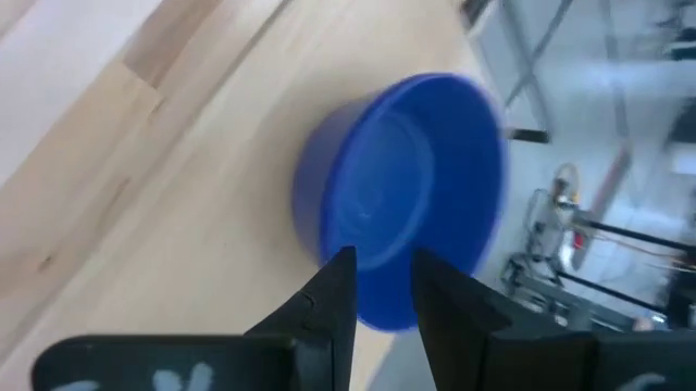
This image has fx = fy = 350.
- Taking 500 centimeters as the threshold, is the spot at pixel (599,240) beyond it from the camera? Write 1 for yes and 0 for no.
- 0
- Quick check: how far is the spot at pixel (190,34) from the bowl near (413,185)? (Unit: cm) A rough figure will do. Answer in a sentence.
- The spot at pixel (190,34) and the bowl near (413,185) sit about 20 centimeters from each other.
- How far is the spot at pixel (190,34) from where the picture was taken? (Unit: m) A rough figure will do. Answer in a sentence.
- From where the picture was taken, the spot at pixel (190,34) is about 0.26 meters away.
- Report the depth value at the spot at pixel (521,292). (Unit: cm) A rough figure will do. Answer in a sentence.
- The spot at pixel (521,292) has a depth from the camera of 243 centimeters.
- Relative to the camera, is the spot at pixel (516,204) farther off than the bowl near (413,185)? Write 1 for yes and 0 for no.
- 1
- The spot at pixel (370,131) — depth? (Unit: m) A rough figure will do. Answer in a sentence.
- The depth of the spot at pixel (370,131) is 0.19 meters.
